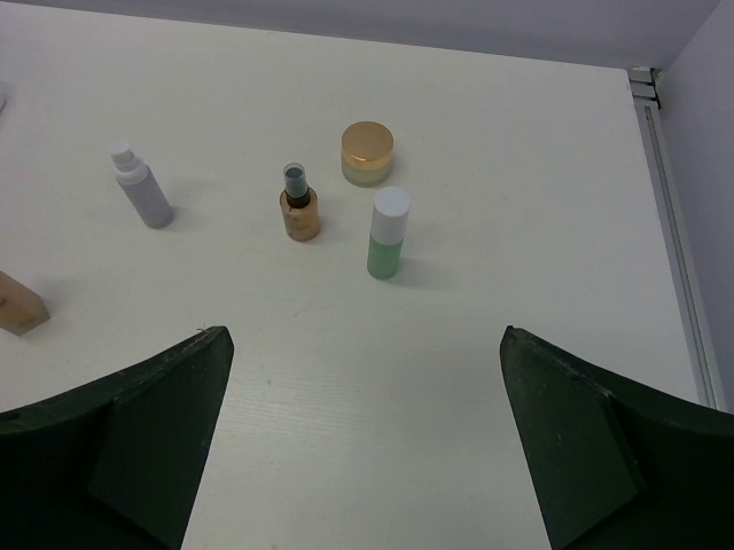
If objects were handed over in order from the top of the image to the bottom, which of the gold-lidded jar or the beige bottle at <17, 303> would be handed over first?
the gold-lidded jar
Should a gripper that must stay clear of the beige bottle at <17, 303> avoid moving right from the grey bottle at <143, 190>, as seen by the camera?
no
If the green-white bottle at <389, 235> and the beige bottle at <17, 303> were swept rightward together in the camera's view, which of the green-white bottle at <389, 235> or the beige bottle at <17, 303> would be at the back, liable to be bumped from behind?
the beige bottle
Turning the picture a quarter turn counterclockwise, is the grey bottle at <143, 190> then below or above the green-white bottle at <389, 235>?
below
